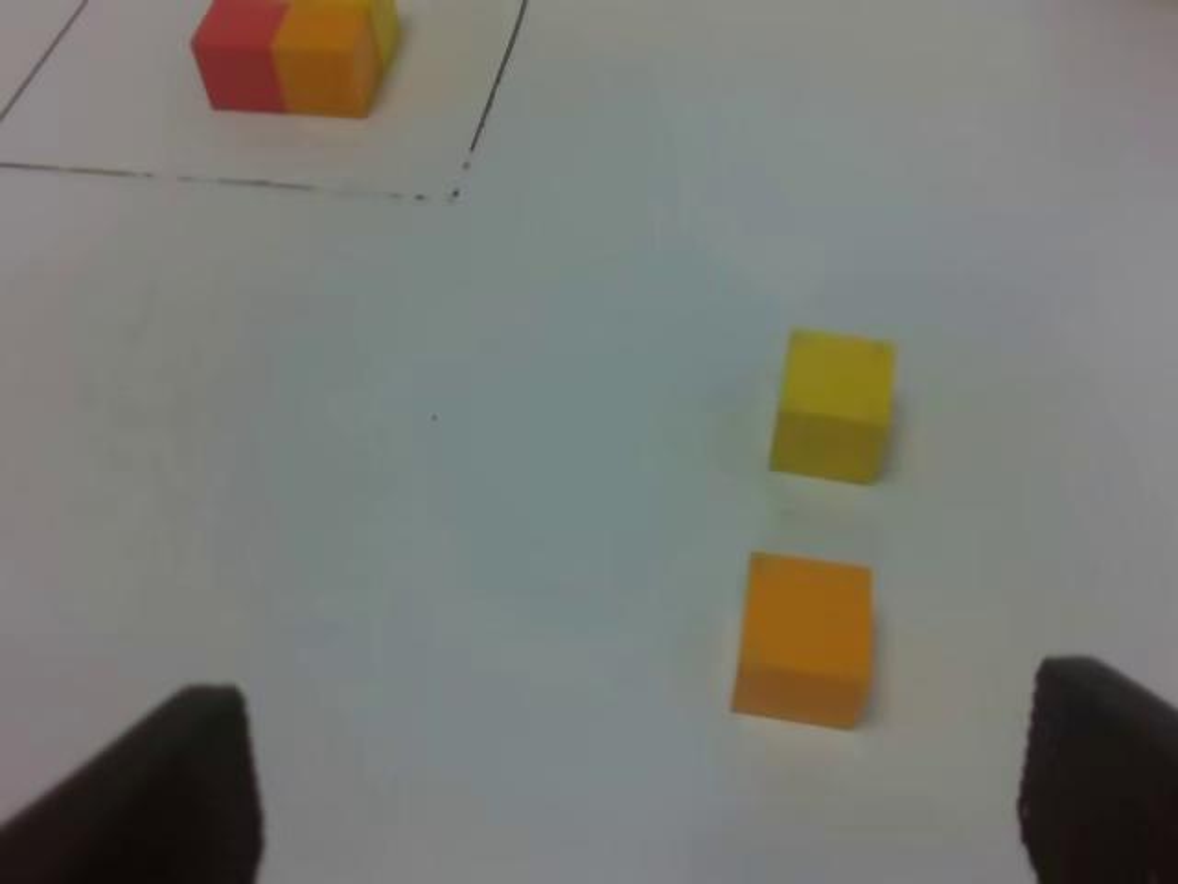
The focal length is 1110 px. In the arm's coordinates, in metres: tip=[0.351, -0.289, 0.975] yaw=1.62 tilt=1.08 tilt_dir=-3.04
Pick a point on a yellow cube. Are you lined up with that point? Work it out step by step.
Yellow cube: pixel (836, 395)
Spot straight below the gripper: below the image
Offset right in the image ~ 0.070 m
Offset up in the image ~ 0.223 m
Image right, in the arm's axes = (cos(yaw), sin(yaw)) = (cos(1.62), sin(1.62)) = (-0.049, 0.999)
Image up, in the arm's axes = (-sin(yaw), cos(yaw)) = (-0.999, -0.049)
Move = offset right * image right + offset up * image up = 0.070 * (-0.049, 0.999) + 0.223 * (-0.999, -0.049) = (-0.226, 0.059) m
Target = tip + move = (0.351, -0.289) + (-0.226, 0.059) = (0.125, -0.230) m
Distance to move = sqrt((-0.226)**2 + 0.059**2) = 0.234 m
Lined up (within 0.02 m)? 0.234 >= 0.02, so no
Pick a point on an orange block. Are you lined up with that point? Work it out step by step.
Orange block: pixel (803, 671)
Spot straight below the gripper: below the image
Offset right in the image ~ 0.044 m
Offset up in the image ~ 0.112 m
Image right, in the arm's axes = (cos(yaw), sin(yaw)) = (cos(1.62), sin(1.62)) = (-0.049, 0.999)
Image up, in the arm's axes = (-sin(yaw), cos(yaw)) = (-0.999, -0.049)
Move = offset right * image right + offset up * image up = 0.044 * (-0.049, 0.999) + 0.112 * (-0.999, -0.049) = (-0.114, 0.038) m
Target = tip + move = (0.351, -0.289) + (-0.114, 0.038) = (0.237, -0.251) m
Distance to move = sqrt((-0.114)**2 + 0.038**2) = 0.120 m
Lined up (within 0.02 m)? 0.120 >= 0.02, so no
